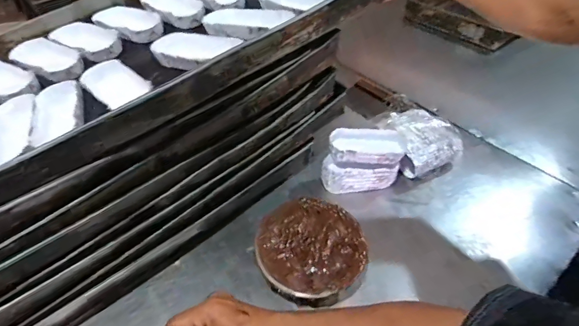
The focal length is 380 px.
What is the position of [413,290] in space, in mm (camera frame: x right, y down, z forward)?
(210, 217, 655)

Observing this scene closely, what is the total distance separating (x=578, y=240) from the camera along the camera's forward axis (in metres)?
0.706

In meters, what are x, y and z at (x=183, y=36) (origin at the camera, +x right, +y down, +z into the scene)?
(-0.160, -0.191, 0.554)

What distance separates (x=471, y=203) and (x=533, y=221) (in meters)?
0.108

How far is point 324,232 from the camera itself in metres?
0.637

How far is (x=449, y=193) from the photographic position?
0.776 m

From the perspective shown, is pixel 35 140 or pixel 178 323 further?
pixel 35 140

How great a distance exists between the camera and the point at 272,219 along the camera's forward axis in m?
0.640

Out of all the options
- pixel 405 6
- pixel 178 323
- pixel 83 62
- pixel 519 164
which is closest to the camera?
pixel 178 323

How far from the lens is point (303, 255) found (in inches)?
24.10

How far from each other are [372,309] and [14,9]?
232.9 centimetres

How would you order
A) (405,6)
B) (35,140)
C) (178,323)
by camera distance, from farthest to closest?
(405,6), (35,140), (178,323)

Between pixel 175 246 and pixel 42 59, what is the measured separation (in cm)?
37.8

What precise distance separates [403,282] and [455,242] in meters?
0.124

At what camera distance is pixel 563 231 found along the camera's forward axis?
71.7 cm

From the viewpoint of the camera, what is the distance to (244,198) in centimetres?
71.4

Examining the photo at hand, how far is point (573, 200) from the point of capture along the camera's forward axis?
0.767 m

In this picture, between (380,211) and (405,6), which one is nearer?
(380,211)

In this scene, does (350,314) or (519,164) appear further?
(519,164)

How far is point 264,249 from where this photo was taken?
61.1 cm

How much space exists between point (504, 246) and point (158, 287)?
0.614 metres

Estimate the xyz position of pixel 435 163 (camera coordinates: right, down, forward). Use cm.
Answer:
(29.5, 0.1, 77.5)

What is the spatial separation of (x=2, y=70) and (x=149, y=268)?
15.56 inches
